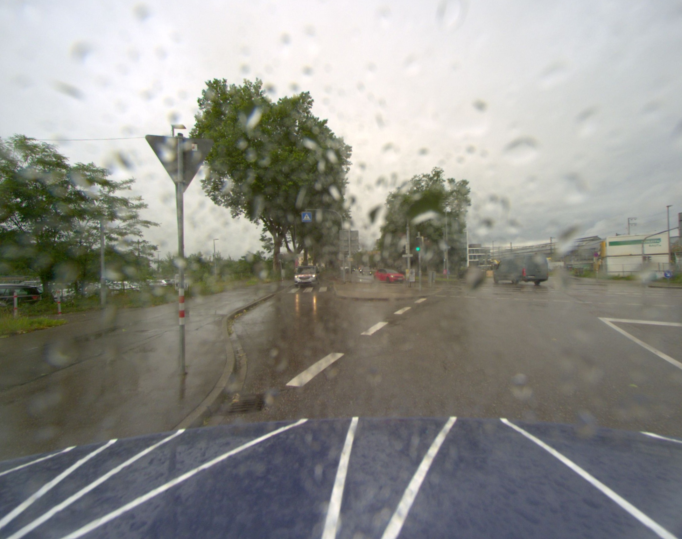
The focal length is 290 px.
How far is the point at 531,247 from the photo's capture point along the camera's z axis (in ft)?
162

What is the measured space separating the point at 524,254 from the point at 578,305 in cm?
1416

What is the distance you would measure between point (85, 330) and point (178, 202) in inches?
249

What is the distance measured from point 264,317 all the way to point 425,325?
18.1 feet

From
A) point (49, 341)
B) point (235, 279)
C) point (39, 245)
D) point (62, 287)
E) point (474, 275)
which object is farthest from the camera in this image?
point (474, 275)

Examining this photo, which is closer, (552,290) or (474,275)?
(552,290)

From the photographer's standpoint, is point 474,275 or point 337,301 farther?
point 474,275

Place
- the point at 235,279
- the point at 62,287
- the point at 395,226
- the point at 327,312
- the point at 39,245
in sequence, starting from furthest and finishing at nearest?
1. the point at 395,226
2. the point at 235,279
3. the point at 62,287
4. the point at 39,245
5. the point at 327,312

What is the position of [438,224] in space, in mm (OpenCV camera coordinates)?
(18366, -8406, 53416)

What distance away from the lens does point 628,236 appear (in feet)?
124

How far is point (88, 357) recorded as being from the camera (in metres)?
5.52

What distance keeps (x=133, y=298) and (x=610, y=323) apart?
722 inches

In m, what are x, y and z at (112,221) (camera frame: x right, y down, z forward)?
(-10.50, -2.21, 14.00)

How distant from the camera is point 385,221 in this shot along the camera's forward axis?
231 feet

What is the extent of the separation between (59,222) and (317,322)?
10962mm

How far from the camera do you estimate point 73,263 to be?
12.9m

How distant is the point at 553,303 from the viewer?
36.6 feet

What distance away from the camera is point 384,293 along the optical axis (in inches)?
665

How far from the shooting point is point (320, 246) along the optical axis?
261 ft

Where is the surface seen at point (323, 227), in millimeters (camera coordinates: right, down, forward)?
(-3581, -9129, 63158)

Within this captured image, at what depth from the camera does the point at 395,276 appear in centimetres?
2761

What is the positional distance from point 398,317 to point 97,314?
10.9 meters

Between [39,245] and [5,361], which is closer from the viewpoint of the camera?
[5,361]
